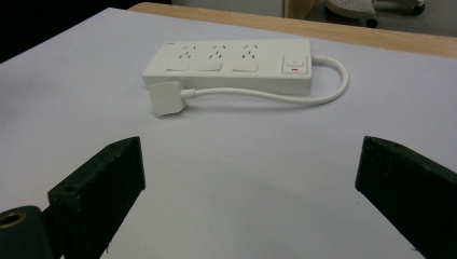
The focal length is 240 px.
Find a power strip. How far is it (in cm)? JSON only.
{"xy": [258, 67], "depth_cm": 28.0}
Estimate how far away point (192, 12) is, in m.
0.537
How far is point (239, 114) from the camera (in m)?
0.265
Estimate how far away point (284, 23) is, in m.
0.444
